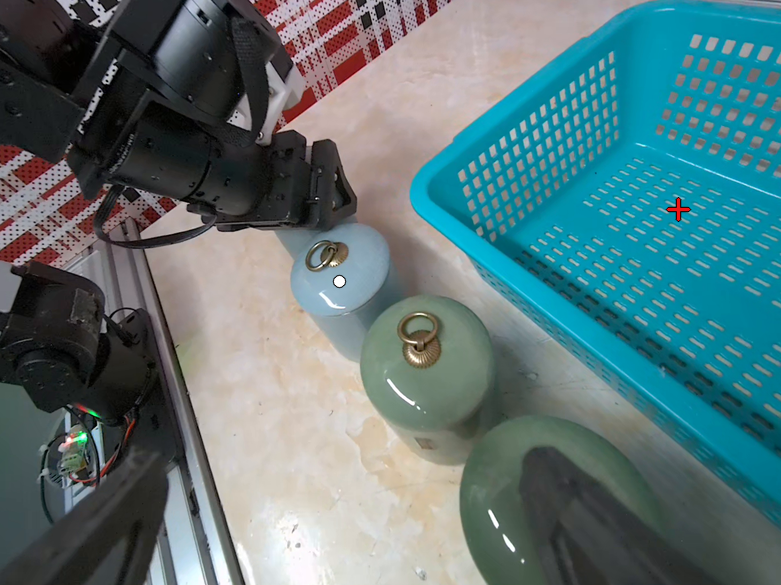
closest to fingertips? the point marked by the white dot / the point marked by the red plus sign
The point marked by the white dot
